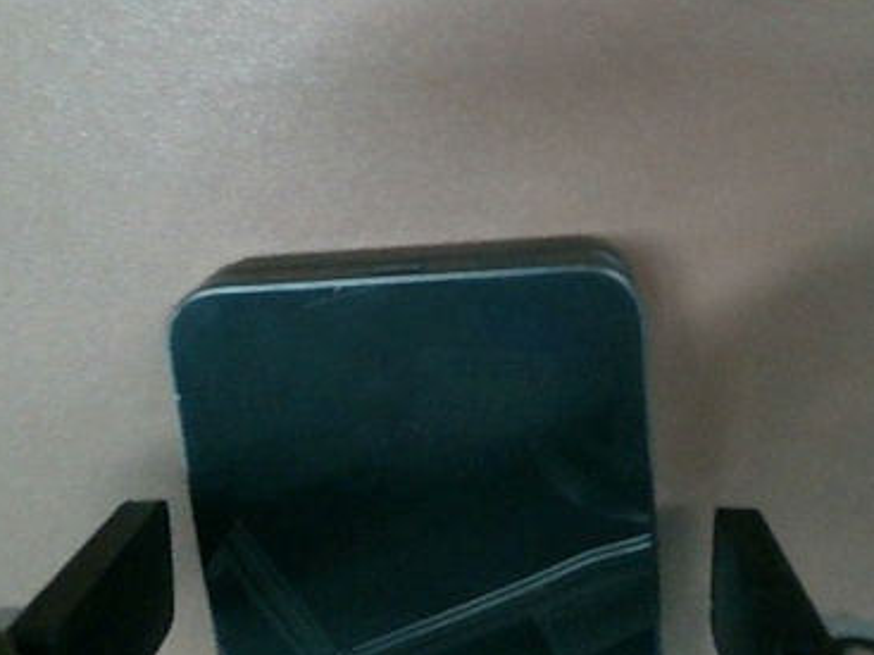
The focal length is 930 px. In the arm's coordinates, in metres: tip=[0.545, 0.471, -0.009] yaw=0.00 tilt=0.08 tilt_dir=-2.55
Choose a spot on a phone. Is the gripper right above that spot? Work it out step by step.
Phone: pixel (417, 491)
Where the gripper would land: (450, 529)
Error right in the picture ~ -0.003 m
Error up in the picture ~ 0.018 m
Picture right, in the arm's axes = (cos(yaw), sin(yaw)) = (cos(0.00), sin(0.00)) = (1.000, 0.000)
Picture up, in the arm's axes = (-sin(yaw), cos(yaw)) = (0.000, 1.000)
Move = error right * picture right + error up * picture up = -0.003 * (1.000, 0.000) + 0.018 * (0.000, 1.000) = (-0.003, 0.018) m
Target = tip + move = (0.545, 0.471) + (-0.003, 0.018) = (0.542, 0.489) m
Length of the move = sqrt((-0.003)**2 + 0.018**2) = 0.018 m
Lined up (within 0.02 m)? 0.018 < 0.02, so yes
